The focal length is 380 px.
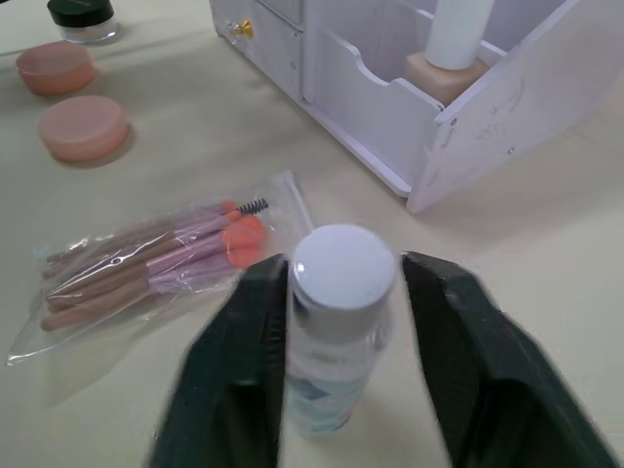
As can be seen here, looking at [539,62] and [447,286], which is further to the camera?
[539,62]

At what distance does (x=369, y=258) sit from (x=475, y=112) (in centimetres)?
14.3

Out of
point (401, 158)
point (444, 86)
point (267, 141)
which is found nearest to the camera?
point (444, 86)

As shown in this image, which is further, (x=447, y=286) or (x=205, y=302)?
(x=205, y=302)

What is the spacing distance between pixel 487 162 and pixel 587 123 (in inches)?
4.76

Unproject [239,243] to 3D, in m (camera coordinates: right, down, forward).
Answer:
(-0.039, 0.007, 0.201)

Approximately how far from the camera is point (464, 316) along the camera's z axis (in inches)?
2.63

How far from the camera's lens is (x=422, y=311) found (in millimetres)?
87

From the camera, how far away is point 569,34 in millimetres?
190

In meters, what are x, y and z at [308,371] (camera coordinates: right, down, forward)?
(-0.001, 0.036, 0.099)

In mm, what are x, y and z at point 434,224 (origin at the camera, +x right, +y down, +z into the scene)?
(70, -3, 223)

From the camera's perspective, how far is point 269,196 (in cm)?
23.4

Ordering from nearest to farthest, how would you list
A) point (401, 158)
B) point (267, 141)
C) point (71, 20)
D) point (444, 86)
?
point (444, 86), point (401, 158), point (267, 141), point (71, 20)

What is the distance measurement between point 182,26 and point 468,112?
31.1 centimetres

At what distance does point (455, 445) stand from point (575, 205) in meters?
0.222

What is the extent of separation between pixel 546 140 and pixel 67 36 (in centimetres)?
41.9

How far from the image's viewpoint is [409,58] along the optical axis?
19.8 centimetres

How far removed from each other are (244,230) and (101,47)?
0.267 meters

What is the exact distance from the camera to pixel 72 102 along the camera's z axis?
0.870 feet

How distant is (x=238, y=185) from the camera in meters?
0.239

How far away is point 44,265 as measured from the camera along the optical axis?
0.198 meters

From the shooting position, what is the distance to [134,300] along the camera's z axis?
183 mm
